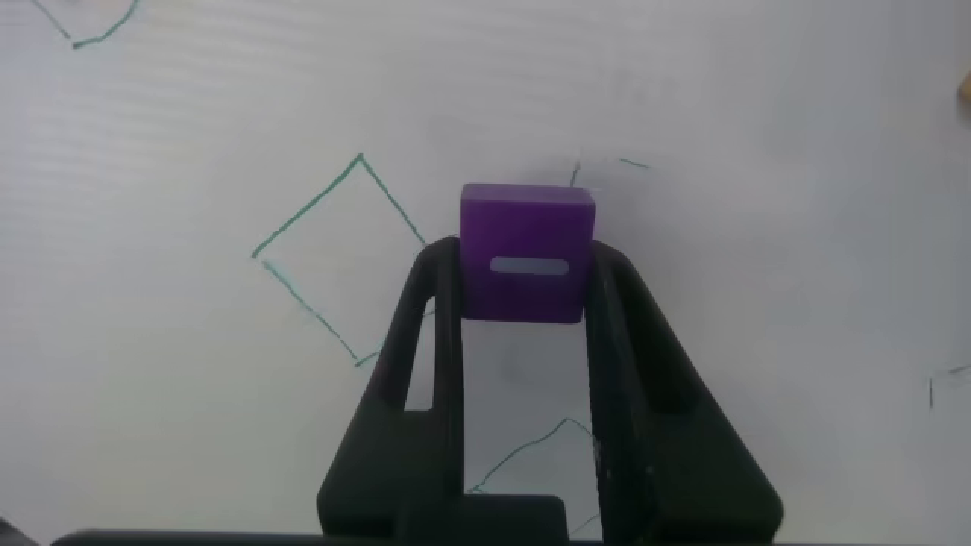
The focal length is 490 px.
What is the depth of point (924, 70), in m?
0.129
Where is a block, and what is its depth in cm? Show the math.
Pixel: (524, 222)
Edges: (460, 250), (590, 256)
Size in pixels = √((590 - 460)² + (256 - 250)²) = 130 px
True size ≈ 2.9 cm
Distance = focal length · true size / size in pixels = 490 · 2.9 / 130 = 10.9 cm
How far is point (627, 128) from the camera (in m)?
0.134
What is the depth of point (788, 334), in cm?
16.0
